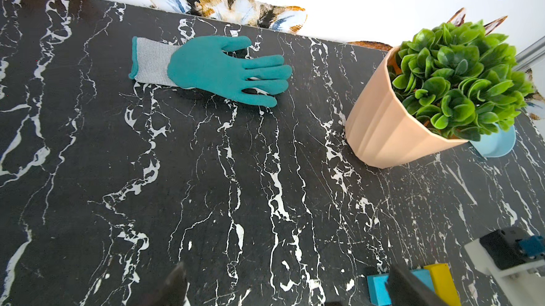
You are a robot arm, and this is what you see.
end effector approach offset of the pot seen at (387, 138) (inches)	7
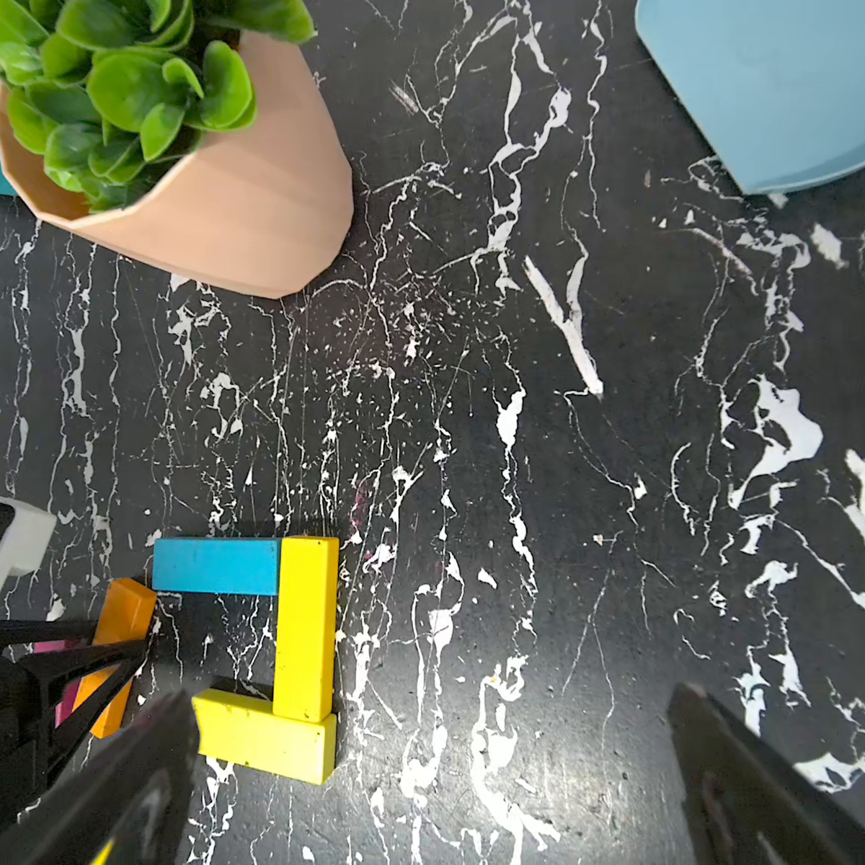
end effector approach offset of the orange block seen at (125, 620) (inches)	6
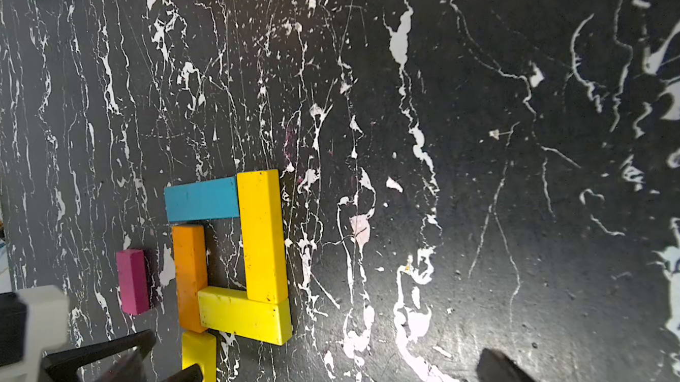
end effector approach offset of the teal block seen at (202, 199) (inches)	7
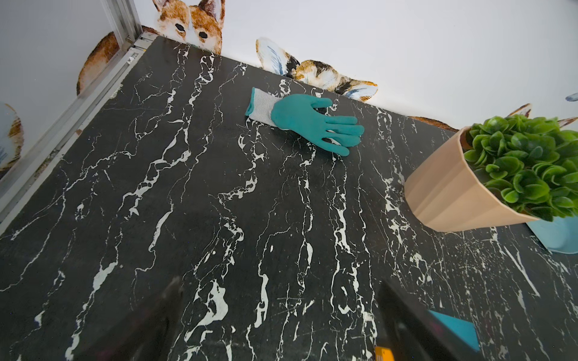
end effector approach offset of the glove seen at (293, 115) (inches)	12
